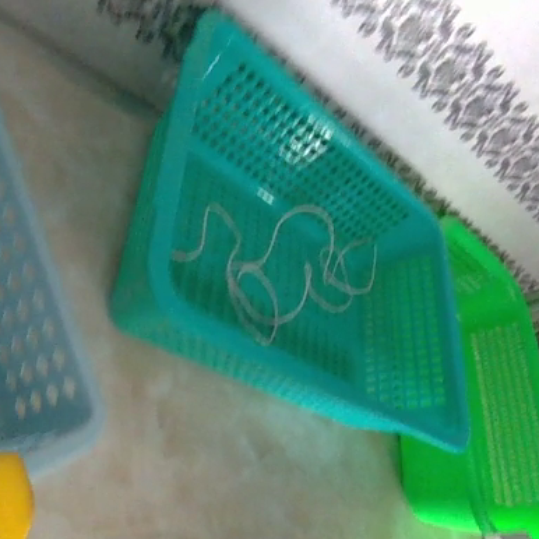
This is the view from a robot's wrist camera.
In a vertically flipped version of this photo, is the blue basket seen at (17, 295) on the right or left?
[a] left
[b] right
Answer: a
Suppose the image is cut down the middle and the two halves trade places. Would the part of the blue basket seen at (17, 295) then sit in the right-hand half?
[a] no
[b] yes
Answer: b
